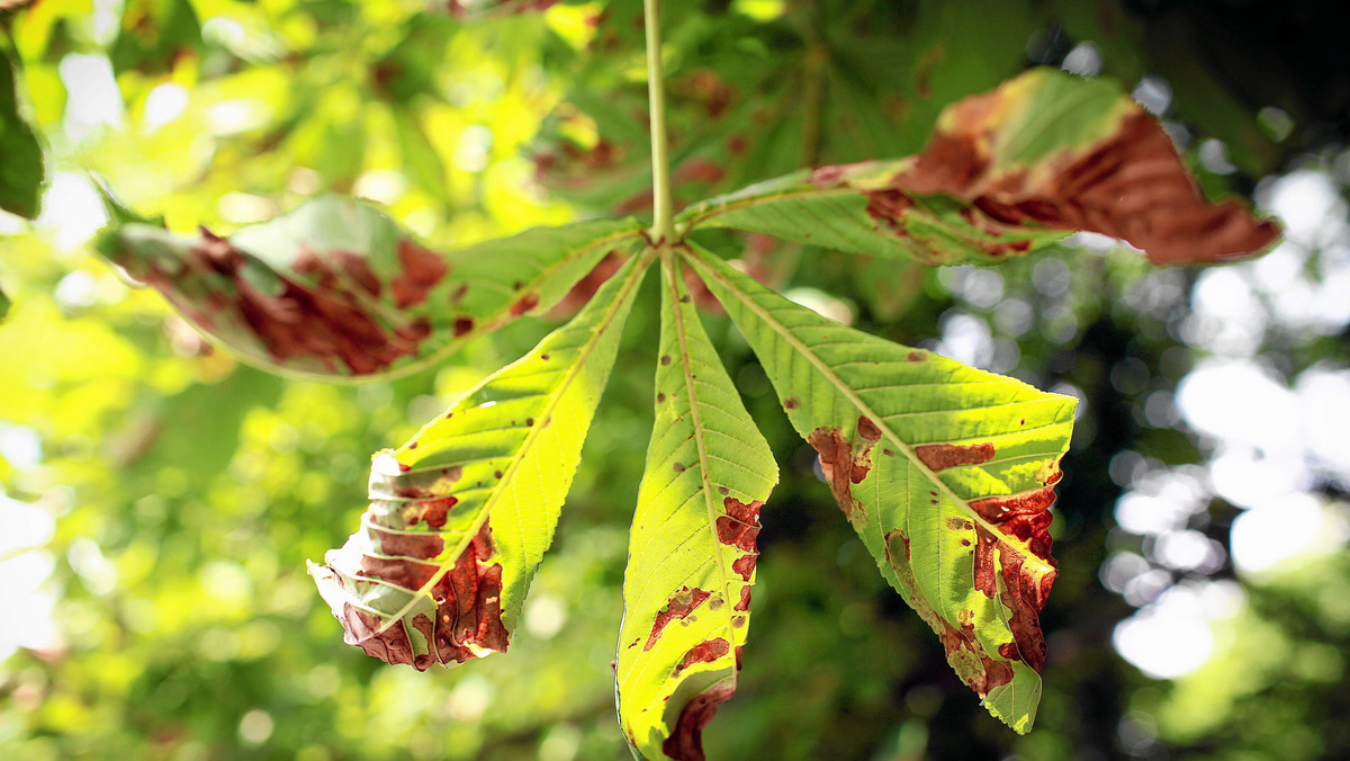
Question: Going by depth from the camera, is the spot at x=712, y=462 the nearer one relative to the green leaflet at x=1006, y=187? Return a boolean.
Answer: false

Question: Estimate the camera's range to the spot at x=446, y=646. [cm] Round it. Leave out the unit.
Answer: 26

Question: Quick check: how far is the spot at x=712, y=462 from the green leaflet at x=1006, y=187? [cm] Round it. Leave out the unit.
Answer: 12

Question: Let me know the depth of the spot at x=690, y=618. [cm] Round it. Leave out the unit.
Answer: 28

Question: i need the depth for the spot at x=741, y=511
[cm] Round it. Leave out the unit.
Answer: 28

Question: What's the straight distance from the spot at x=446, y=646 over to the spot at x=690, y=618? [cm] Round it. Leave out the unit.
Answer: 7

